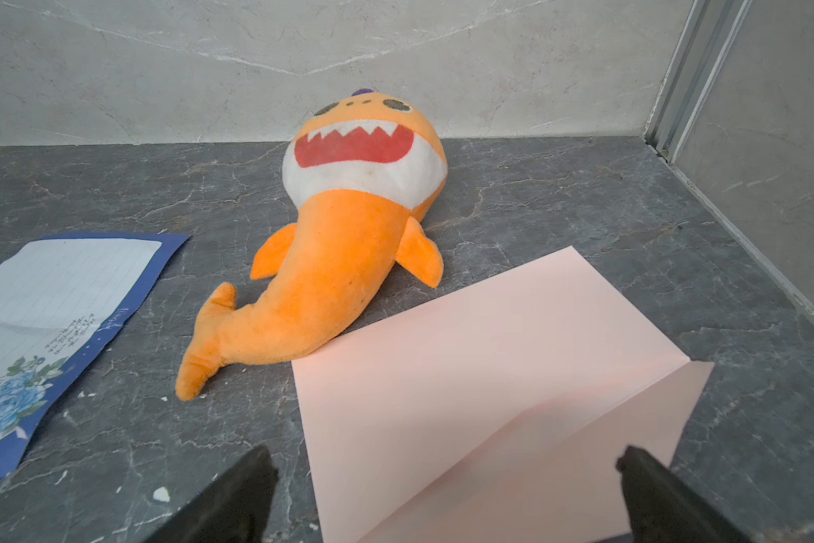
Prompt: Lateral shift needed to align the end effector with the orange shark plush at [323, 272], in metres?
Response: My estimate is 0.071 m to the left.

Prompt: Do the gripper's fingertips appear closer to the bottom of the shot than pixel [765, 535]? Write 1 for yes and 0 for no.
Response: 0.

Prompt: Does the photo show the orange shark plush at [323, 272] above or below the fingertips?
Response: The orange shark plush at [323, 272] appears above the fingertips in the photo.

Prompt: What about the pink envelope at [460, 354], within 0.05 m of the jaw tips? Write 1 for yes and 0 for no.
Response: 0

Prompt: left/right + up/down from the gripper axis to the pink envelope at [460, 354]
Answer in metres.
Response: Go 0.002 m to the right and 0.055 m down.

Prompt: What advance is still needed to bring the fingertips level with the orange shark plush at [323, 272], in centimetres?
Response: About 10.3 cm along the axis.

